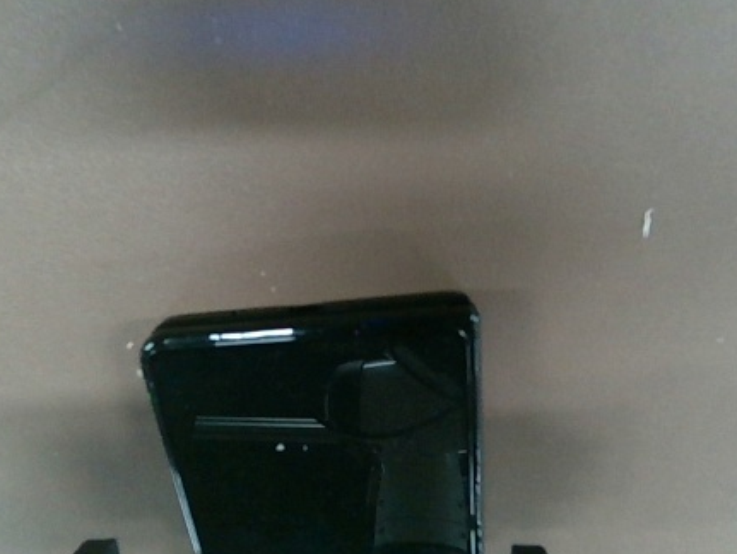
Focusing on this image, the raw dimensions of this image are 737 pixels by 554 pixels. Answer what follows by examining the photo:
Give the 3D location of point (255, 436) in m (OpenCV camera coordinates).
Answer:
(-0.025, 0.036, 0.145)

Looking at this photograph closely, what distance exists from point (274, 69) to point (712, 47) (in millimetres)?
78

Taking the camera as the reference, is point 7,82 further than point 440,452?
No

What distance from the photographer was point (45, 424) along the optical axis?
0.15 metres

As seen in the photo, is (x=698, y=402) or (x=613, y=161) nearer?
(x=613, y=161)

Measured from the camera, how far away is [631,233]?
13.5cm

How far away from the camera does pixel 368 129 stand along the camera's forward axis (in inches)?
4.95

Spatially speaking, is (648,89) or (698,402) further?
(698,402)

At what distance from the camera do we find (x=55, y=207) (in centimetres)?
13.1

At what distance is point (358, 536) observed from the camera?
0.15 m

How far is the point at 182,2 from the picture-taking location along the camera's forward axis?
0.380 feet

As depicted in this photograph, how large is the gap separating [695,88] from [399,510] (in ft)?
0.35

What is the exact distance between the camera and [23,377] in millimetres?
147

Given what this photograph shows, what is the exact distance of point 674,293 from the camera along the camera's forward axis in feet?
0.46

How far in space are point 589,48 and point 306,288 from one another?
0.07 m

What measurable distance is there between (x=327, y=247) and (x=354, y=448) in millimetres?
46

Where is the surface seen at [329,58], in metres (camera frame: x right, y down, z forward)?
(-0.007, -0.039, 0.120)

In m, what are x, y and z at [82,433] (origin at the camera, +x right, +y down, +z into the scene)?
(-0.068, 0.037, 0.154)

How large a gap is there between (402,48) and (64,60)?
0.06m

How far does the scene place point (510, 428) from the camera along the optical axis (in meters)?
0.15

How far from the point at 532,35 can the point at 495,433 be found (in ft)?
0.29
